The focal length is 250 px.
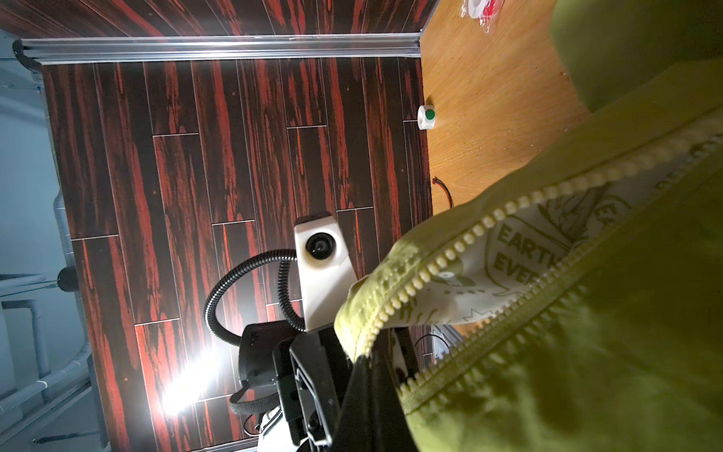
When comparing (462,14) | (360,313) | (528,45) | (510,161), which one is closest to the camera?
(360,313)

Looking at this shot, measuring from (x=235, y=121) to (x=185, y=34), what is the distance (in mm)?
203

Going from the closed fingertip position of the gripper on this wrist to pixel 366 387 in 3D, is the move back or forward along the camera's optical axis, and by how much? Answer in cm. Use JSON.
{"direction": "back", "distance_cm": 2.0}

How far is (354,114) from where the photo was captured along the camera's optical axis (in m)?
0.733

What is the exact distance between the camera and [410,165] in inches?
30.30

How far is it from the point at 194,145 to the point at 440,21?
0.671 metres

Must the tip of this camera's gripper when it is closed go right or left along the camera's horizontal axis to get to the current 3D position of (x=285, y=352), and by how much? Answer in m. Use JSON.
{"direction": "left", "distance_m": 0.060}

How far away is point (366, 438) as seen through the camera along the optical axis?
59 millimetres

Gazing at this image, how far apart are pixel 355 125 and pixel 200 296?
2.055 feet

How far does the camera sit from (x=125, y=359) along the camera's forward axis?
26.71 inches

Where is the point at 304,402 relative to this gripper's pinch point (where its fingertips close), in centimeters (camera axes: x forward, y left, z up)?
(6.0, 3.8, -5.2)

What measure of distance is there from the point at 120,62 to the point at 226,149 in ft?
1.021

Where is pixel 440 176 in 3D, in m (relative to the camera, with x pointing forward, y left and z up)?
(0.635, -0.180, 0.110)

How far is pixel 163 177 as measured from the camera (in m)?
0.664

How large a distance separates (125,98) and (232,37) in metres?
0.308

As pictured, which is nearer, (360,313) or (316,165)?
(360,313)

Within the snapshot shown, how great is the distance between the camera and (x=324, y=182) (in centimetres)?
73.1

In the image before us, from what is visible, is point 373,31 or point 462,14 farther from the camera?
point 373,31

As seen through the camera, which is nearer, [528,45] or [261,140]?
[528,45]

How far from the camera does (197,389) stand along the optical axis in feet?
2.341

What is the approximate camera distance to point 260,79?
68.6cm

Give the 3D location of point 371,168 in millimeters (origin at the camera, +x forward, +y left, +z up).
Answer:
(751, -7, 154)

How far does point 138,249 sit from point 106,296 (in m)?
0.139

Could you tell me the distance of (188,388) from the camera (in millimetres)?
710

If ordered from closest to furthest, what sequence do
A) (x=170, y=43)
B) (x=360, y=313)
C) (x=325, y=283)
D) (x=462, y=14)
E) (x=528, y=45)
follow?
1. (x=360, y=313)
2. (x=325, y=283)
3. (x=528, y=45)
4. (x=462, y=14)
5. (x=170, y=43)

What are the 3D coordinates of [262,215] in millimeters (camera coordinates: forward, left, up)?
(708, 299, 22)

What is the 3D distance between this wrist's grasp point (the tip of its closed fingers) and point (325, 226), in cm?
9.9
